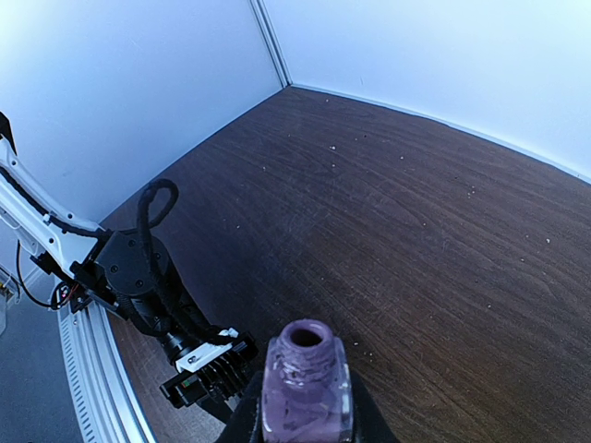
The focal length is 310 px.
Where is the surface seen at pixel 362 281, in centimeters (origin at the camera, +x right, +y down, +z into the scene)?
(7.9, 7.7, 38.5)

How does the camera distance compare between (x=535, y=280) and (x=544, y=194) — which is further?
(x=544, y=194)

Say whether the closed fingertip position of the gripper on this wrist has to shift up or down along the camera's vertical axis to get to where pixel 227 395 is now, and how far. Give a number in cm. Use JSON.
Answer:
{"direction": "down", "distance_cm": 6.2}

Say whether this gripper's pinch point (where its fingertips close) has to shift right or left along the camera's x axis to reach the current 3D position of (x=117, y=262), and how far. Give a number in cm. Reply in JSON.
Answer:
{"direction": "left", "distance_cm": 15.0}

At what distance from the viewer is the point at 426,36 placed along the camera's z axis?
0.478 m

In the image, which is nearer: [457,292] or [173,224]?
[457,292]

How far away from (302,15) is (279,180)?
1.480 ft

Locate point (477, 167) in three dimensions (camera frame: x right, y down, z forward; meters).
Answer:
(0.292, -0.086, 0.454)

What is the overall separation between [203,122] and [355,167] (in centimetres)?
50.8

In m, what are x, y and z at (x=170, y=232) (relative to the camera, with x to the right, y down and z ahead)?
(-0.250, 0.024, 0.569)

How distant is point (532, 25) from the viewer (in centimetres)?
31.2

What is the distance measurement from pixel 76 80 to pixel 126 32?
16.8 cm

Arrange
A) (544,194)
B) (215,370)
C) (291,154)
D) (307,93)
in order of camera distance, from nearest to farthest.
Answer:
1. (215,370)
2. (544,194)
3. (291,154)
4. (307,93)

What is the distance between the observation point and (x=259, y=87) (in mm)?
890

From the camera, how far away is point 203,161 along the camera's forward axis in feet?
2.344

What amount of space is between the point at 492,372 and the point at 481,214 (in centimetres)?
22.2

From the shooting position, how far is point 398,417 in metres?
0.262

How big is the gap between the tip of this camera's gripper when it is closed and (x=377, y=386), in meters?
0.247

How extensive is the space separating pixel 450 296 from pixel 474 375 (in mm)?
99

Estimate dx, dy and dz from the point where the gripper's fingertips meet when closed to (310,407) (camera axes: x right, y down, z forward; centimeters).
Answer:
(0.1, -0.9, -2.5)

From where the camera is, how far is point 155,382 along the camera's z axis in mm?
360

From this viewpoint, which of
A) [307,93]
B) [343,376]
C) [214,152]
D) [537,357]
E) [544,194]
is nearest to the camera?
[343,376]

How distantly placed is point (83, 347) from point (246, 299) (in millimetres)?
328

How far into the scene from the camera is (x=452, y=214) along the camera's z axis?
410 mm

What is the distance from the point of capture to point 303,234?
467 mm

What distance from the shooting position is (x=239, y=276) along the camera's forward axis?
0.448 meters

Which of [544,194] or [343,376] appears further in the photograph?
[544,194]
